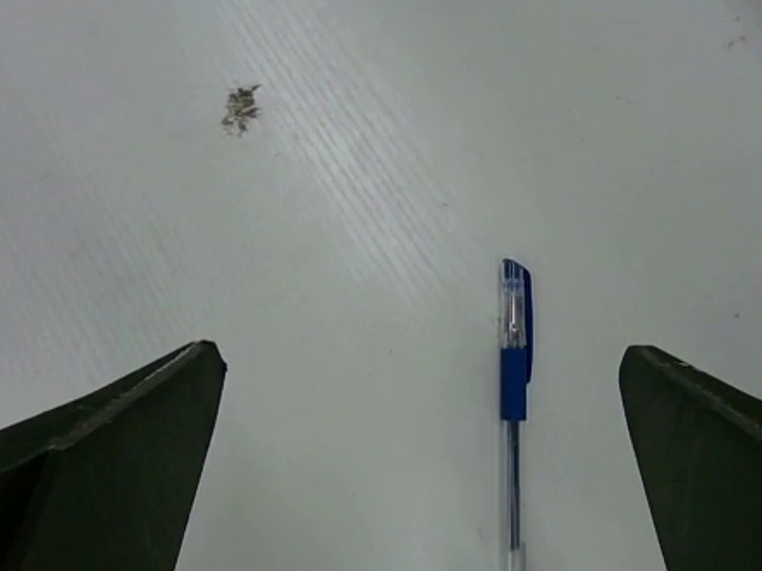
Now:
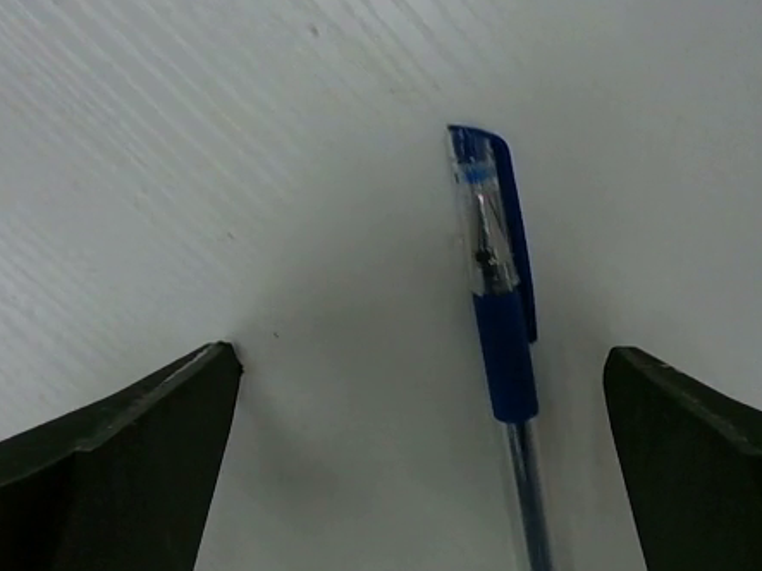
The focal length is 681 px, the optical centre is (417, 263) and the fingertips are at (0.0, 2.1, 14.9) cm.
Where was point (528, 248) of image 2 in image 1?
[533, 326]
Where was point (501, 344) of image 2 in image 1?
[512, 376]
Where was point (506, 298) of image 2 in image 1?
[519, 351]
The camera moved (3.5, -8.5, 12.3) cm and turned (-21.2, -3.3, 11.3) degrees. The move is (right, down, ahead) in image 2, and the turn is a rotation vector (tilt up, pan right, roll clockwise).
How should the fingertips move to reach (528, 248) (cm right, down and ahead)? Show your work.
Same point in image 1: (533, 326)
Lens distortion: small
With the camera's turn undone = (533, 326) rotated by (21.2, 3.3, -11.3) degrees = (565, 40)
Parallax in y = 40 - 248 = -208 px
Pixels from centre = 40 - 263 = -223 px
Depth = (focal length * move down - pixels from centre * move ahead) / parallax = (681 * (-8.5) - (-223) * 12.3) / (-208) = (-5788.5 - (-2742.9)) / (-208) = -3045.6 / (-208) = 14.6 cm
Right of the camera = (x - centre x) * depth / focal length = (528 - 417) * 14.6 / 681 = 2.4 cm
Down from the camera = (y - centre y) * depth / focal length = (248 - 263) * 14.6 / 681 = -0.3 cm
Offset = (right, down, depth) - fingertips = (2.4, -0.3, 14.6) - (0.0, 2.1, 14.9) = (2.4, -2.4, -0.3) cm
Would the fingertips close on that exact spot? no
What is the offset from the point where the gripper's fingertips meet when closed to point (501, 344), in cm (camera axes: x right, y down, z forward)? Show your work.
Same point in image 1: (512, 376)
Lens distortion: small
With the camera's turn undone = (512, 376) rotated by (21.2, 3.3, -11.3) degrees = (549, 97)
Parallax in y = 97 - 344 = -247 px
Pixels from centre = 97 - 263 = -166 px
Depth = (focal length * move down - pixels from centre * move ahead) / parallax = (681 * (-8.5) - (-166) * 12.3) / (-247) = (-5788.5 - (-2041.8)) / (-247) = -3746.7 / (-247) = 15.2 cm
Right of the camera = (x - centre x) * depth / focal length = (501 - 417) * 15.2 / 681 = 1.9 cm
Down from the camera = (y - centre y) * depth / focal length = (344 - 263) * 15.2 / 681 = 1.8 cm
Offset = (right, down, depth) - fingertips = (1.9, 1.8, 15.2) - (0.0, 2.1, 14.9) = (1.9, -0.3, 0.3) cm
Would the fingertips close on that exact spot? yes
